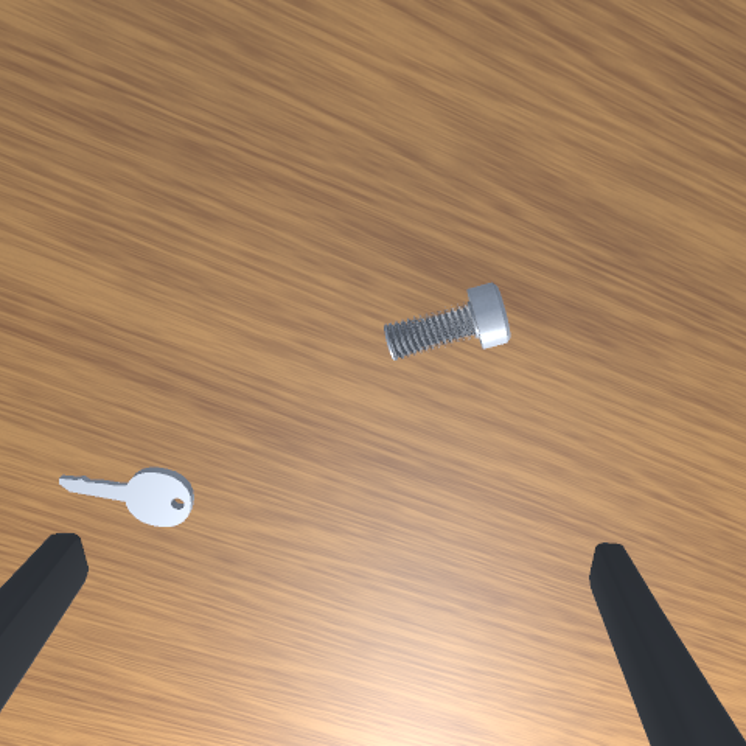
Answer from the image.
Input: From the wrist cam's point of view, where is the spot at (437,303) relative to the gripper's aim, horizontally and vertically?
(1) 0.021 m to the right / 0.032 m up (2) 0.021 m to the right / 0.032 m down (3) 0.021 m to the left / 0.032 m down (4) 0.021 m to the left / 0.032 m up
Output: (1)
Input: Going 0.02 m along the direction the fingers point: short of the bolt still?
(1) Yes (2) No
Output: (1)
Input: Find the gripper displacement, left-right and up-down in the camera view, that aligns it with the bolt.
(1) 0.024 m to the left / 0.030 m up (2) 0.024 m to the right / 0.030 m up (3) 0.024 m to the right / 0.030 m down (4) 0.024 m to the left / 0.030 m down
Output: (2)
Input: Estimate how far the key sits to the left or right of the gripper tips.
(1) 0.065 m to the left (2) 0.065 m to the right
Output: (1)
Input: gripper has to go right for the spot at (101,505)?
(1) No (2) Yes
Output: (1)
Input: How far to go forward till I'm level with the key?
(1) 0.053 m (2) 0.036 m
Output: (1)
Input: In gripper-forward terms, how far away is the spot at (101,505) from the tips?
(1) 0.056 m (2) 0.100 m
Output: (1)
